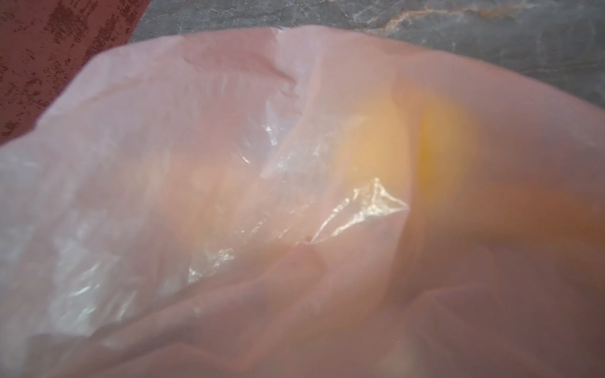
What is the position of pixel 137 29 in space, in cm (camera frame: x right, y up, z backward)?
(-21.6, 19.3, -28.4)

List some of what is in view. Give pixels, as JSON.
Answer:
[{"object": "bag", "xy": [164, 164]}, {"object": "yellow-orange fruit", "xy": [406, 147]}]

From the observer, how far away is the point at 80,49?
29.5 cm

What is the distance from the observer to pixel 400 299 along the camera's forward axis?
0.103 meters

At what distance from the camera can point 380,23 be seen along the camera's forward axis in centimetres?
17.2

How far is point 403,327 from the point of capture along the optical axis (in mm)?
92

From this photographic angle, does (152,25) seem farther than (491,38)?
Yes

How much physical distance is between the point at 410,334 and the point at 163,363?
0.098 m

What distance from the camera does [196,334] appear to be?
11.6cm

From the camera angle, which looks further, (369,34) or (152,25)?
(152,25)

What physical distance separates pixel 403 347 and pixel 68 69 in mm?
467

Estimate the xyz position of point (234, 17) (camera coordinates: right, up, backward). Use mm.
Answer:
(-69, 168, -230)

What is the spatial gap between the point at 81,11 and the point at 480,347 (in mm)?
497

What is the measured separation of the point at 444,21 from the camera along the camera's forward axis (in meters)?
0.156

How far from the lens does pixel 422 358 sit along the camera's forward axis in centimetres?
8.6

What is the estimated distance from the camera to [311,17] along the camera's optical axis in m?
0.195

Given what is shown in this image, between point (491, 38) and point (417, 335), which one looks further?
point (491, 38)

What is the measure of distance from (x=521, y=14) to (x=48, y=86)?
1.654ft
